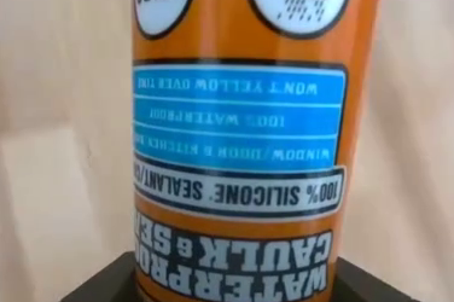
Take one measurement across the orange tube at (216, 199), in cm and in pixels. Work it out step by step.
Actual size ≈ 4.0 cm
Edge pixels: (135, 199), (344, 199)
Apparent size = 344 − 135 = 209 px
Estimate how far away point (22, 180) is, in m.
0.22
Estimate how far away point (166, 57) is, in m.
0.07
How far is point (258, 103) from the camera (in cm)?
6.2
